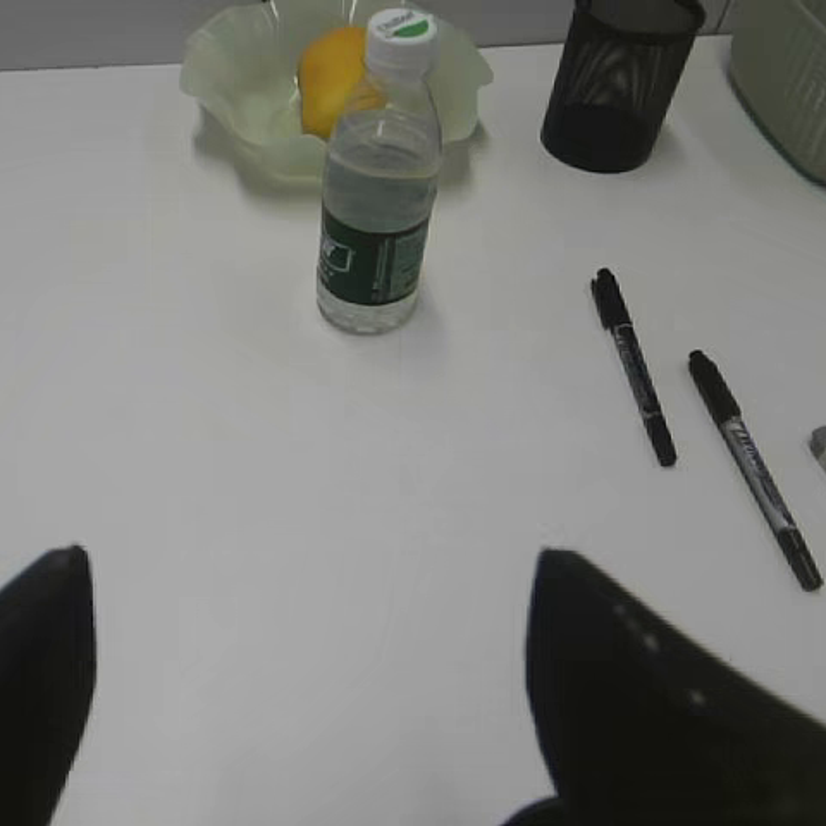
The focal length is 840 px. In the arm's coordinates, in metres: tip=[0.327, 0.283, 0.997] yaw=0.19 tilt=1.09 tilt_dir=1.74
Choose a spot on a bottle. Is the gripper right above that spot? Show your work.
Bottle: at (377, 191)
Going straight down, the gripper lands: below the image
Gap right in the image ≈ 0.042 m
Gap up in the image ≈ 0.293 m
Image right, in the arm's axes = (cos(yaw), sin(yaw)) = (cos(0.19), sin(0.19)) = (0.982, 0.189)
Image up, in the arm's axes = (-sin(yaw), cos(yaw)) = (-0.189, 0.982)
Move = gap right × image right + gap up × image up = 0.042 × (0.982, 0.189) + 0.293 × (-0.189, 0.982) = (-0.014, 0.296) m
Goal = tip + move = (0.327, 0.283) + (-0.014, 0.296) = (0.313, 0.579) m
Distance to move = √((-0.014)² + 0.296²) = 0.296 m
Lined up (within 0.02 m)? 0.296 ≥ 0.02, so no
